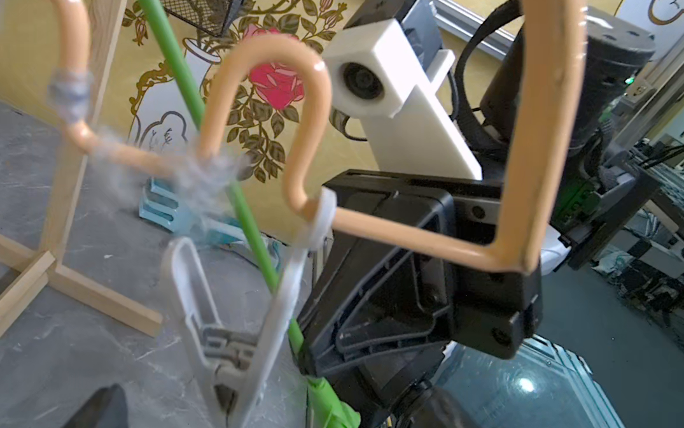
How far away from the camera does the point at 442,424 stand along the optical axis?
91 millimetres

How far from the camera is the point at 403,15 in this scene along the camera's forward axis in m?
0.169

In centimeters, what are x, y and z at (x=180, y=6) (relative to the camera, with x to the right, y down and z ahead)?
(-24.2, -29.2, 58.4)

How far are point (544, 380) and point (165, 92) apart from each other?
795 mm

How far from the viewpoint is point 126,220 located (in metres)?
0.552

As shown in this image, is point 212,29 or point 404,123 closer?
point 404,123

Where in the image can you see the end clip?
[235, 355]

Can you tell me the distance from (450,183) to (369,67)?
7.2 cm

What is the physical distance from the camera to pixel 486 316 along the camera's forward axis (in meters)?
0.206

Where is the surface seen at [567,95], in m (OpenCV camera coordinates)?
(0.043, -0.022, 0.091)

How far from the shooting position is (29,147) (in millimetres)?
542

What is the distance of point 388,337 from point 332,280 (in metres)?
0.034

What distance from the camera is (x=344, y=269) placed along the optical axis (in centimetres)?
18.6

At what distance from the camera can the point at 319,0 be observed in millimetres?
600

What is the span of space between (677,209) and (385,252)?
1.965ft

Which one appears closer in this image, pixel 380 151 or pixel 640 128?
pixel 380 151

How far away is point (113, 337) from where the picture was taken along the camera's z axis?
42.7 cm

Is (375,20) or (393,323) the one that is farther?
(393,323)
